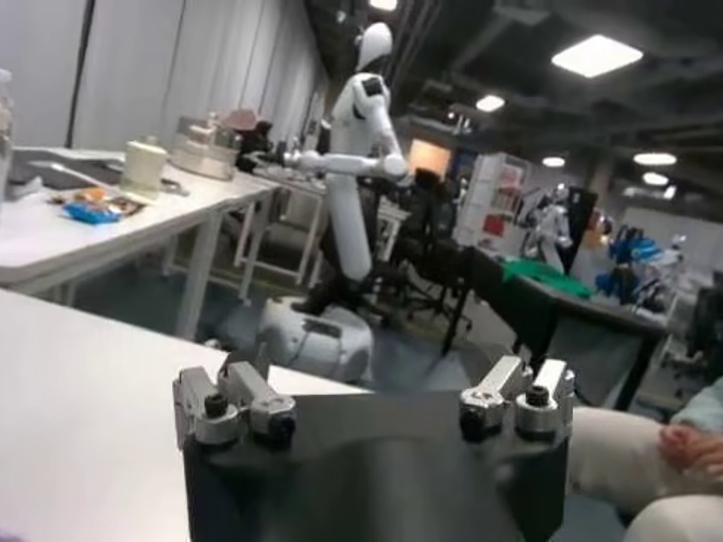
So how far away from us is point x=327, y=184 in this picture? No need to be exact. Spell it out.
two hundred twenty centimetres
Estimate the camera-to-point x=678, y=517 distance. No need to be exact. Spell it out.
eighty-five centimetres
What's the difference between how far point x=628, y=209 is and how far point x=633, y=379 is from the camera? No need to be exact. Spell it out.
four hundred eighty-five centimetres
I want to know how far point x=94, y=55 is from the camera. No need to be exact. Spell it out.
two hundred ninety centimetres
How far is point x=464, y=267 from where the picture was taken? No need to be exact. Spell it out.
three hundred one centimetres
